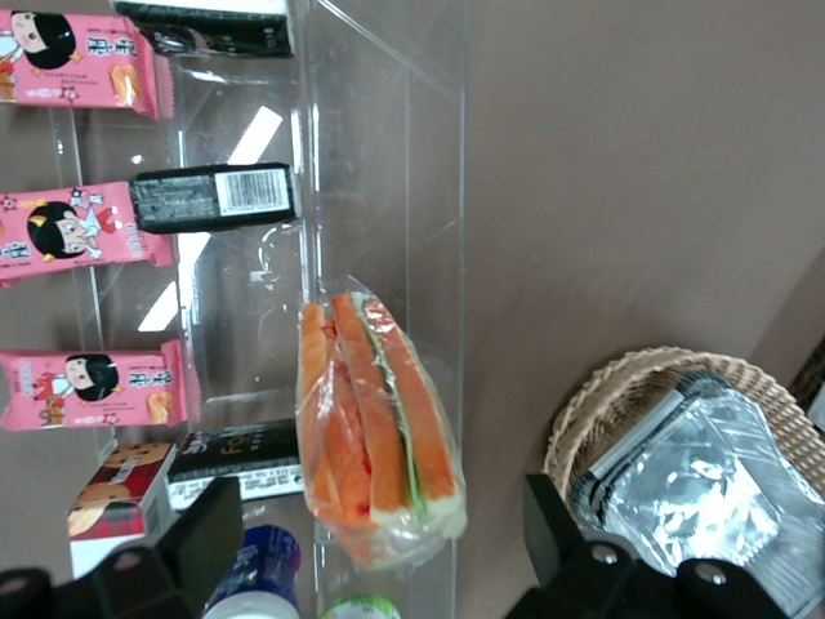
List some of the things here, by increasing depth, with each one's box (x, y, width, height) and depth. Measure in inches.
- plastic-wrapped orange sandwich: [298, 291, 169, 278]; 6.5 in
- black snack package: [129, 164, 166, 69]; 9.2 in
- black snack package: [168, 418, 135, 93]; 10.4 in
- pink snack packet: [0, 9, 160, 108]; 10.9 in
- pink snack packet: [0, 182, 174, 106]; 11.4 in
- red white small box: [67, 444, 108, 134]; 11.5 in
- pink snack packet: [0, 340, 187, 91]; 12.1 in
- clear acrylic tray: [50, 0, 415, 619]; 14.7 in
- woven wicker basket: [544, 348, 281, 151]; 15.0 in
- silver plastic pouch: [570, 371, 255, 245]; 16.7 in

